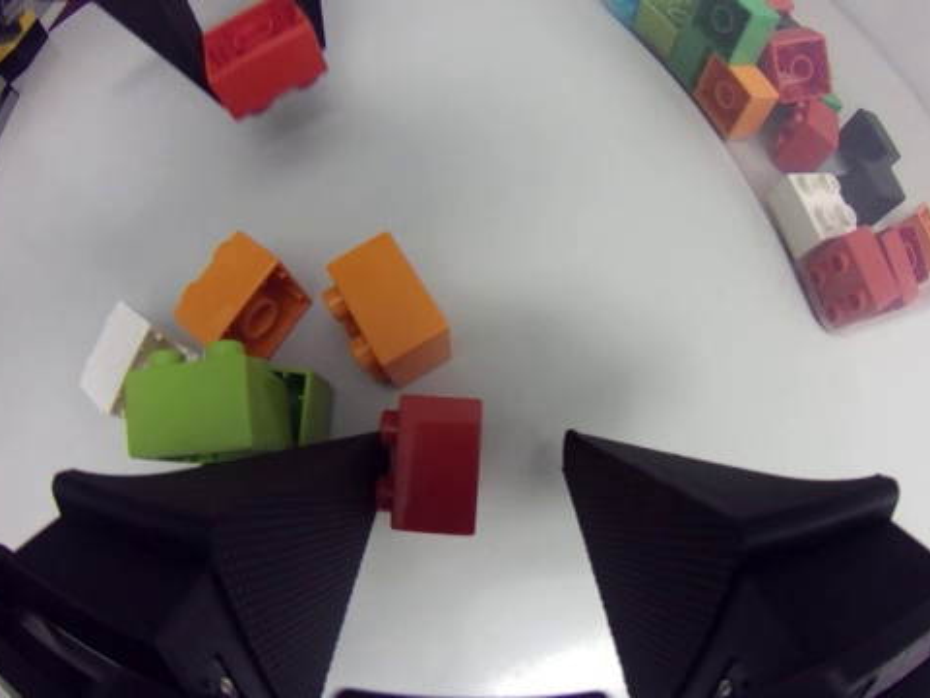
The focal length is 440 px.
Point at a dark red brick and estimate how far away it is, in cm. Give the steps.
Pixel: (436, 462)
Opposite edges: (391, 463), (478, 466)
Size in pixels = sqrt((478 - 391)**2 + (466 - 463)**2) = 87 px
Actual size ~ 2.0 cm
Depth = focal length * actual size / size in pixels = 440 * 2.0 / 87 = 10.1 cm
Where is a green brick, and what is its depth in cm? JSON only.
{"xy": [212, 404], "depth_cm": 7.4}
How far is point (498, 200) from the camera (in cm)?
15.3
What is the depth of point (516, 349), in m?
0.136
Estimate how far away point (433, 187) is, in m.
0.153
